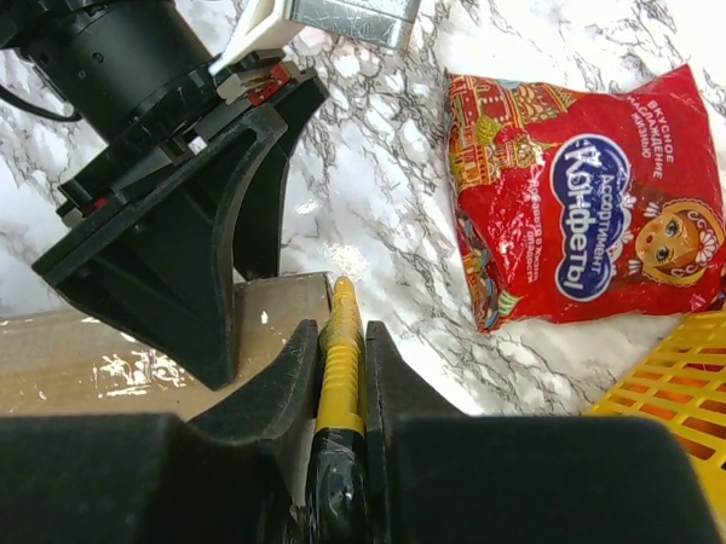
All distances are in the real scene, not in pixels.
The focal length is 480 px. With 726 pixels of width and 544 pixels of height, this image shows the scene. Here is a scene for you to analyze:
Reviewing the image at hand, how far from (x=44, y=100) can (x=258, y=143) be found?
1.214ft

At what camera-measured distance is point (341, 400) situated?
99 millimetres

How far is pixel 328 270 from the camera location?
0.400 m

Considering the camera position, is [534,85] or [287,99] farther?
[534,85]

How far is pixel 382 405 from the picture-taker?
8.3 centimetres

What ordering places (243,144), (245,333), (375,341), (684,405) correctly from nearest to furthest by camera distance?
(375,341)
(243,144)
(245,333)
(684,405)

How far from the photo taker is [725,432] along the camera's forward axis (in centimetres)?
25.0

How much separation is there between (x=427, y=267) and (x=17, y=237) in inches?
13.46

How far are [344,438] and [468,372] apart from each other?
0.329m

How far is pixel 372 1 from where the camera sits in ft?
0.477

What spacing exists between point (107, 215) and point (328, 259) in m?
0.255

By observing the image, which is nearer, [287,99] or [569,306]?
[287,99]

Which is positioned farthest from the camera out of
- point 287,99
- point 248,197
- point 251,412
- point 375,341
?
point 248,197

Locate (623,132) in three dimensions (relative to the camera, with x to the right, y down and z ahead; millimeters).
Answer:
(194, -104, 349)

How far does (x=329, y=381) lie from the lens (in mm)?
107

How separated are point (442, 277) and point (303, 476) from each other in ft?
1.075

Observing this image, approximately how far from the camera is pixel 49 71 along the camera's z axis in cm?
17.4

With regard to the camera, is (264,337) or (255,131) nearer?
(255,131)

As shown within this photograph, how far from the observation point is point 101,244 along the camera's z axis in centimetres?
15.6

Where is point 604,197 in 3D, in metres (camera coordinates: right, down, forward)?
(0.182, -0.056, 0.355)

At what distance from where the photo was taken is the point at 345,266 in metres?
0.401

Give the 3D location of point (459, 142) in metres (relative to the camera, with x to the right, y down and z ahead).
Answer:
(0.076, -0.102, 0.373)

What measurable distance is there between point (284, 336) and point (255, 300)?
21 mm
